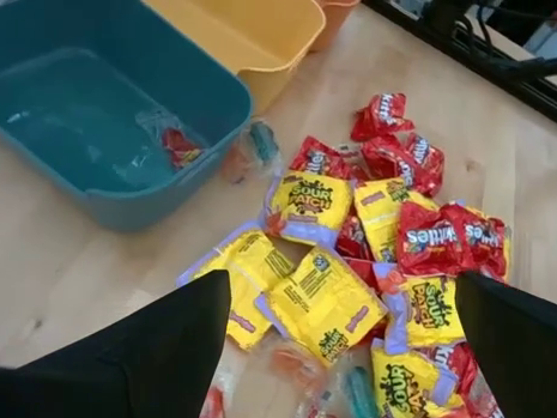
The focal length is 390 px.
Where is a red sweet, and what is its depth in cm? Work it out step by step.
Pixel: (380, 120)
Edges: (374, 96), (383, 134)
Apparent size = sqrt((383 - 374)**2 + (134 - 96)**2) = 39 px
Real size ~ 4.6 cm
Depth = focal length * real size / apparent size = 390 * 4.6 / 39 = 46.0 cm
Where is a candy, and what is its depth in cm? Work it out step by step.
Pixel: (327, 309)
Edges: (291, 274), (356, 341)
Apparent size = sqrt((356 - 291)**2 + (341 - 274)**2) = 93 px
Real size ~ 7.3 cm
Depth = focal length * real size / apparent size = 390 * 7.3 / 93 = 30.6 cm
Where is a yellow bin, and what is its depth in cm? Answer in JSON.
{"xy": [258, 34], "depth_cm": 43.6}
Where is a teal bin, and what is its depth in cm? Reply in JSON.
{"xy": [74, 72], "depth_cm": 33.7}
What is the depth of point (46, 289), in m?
0.255
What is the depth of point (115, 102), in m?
0.338
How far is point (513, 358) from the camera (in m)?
0.085
